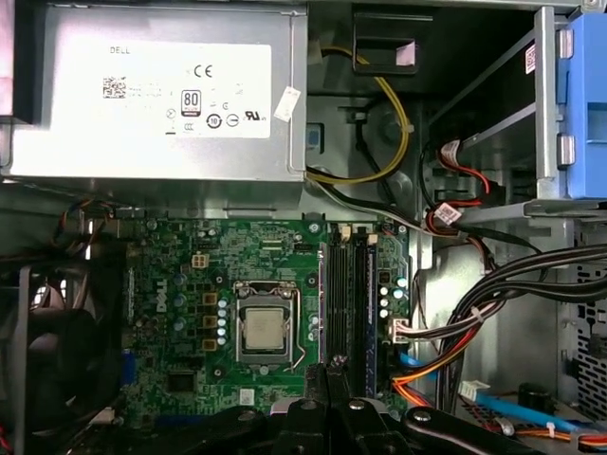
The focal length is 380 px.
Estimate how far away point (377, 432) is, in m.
0.094
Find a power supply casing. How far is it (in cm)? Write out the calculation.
Location: (174, 104)
Endpoints: (41, 103), (304, 107)
Apparent span = sqrt((304 - 41)^2 + (107 - 103)^2) = 263 px
True span: about 11.7 cm
Distance = focal length * true span / apparent span = 380 * 11.7 / 263 = 16.9 cm
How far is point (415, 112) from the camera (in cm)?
32.0
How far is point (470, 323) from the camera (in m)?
0.255
